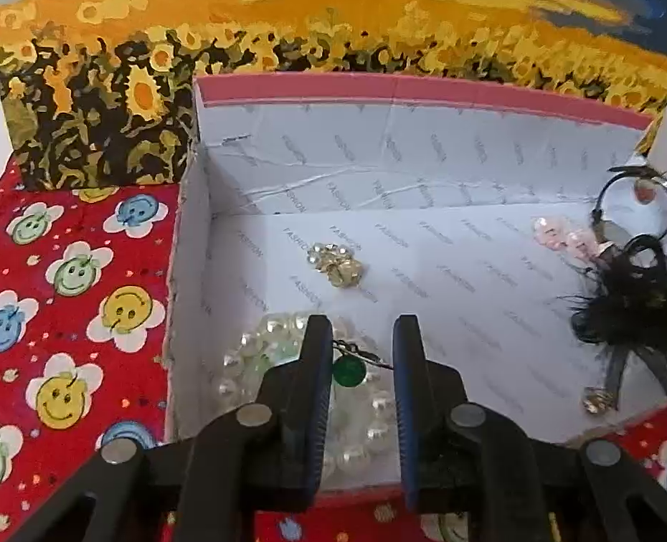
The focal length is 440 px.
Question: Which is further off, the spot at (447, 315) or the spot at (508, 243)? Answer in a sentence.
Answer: The spot at (508, 243) is farther.

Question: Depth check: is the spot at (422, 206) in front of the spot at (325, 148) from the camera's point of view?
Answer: No.

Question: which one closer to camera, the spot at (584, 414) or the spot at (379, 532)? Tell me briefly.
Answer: The spot at (379, 532), I think.

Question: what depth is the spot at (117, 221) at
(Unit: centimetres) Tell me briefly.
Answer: Around 23.9 centimeters.

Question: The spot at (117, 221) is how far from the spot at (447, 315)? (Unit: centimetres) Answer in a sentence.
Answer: It comes to 19.4 centimeters.

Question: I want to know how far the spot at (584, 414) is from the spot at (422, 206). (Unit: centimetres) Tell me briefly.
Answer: Best guess: 15.2 centimeters.

